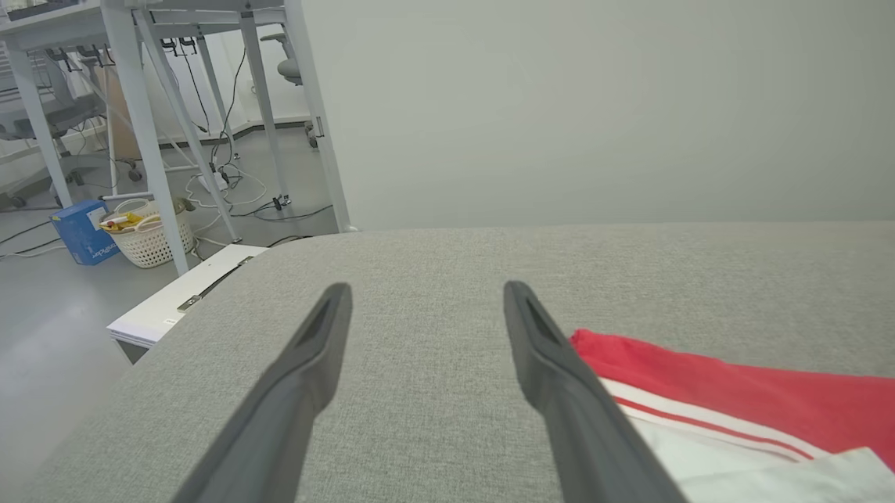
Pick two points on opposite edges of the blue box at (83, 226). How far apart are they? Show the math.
True size: about 22.4 cm
Opposite edges: (74, 204), (98, 262)
Apparent size = sqrt((98 - 74)^2 + (262 - 204)^2) = 63 px
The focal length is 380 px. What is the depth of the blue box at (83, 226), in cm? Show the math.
Distance from the camera = focal length * true size / apparent size = 380 * 22.4 / 63 = 135.1 cm
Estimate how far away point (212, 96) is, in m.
2.328
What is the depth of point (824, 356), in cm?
22.3
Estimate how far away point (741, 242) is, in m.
0.348
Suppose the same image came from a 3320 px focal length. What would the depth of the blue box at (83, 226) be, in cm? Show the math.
Distance from the camera = focal length * true size / apparent size = 3320 * 22.4 / 63 = 1180.4 cm
